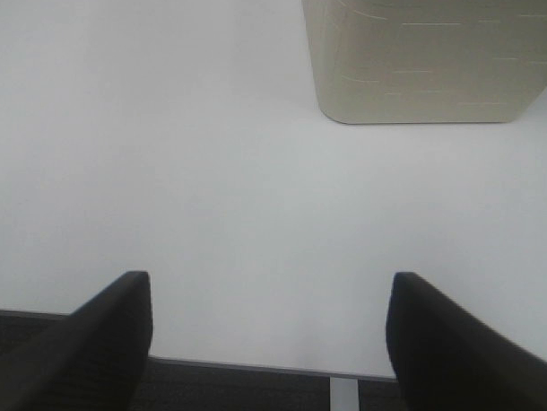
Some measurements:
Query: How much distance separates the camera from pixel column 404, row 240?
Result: 385 millimetres
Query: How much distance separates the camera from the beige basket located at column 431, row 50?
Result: 351 millimetres
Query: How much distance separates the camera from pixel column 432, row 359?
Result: 96 millimetres
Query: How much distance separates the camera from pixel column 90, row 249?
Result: 365 millimetres
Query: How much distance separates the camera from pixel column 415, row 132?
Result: 442 millimetres
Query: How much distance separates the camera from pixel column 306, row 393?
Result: 338 millimetres
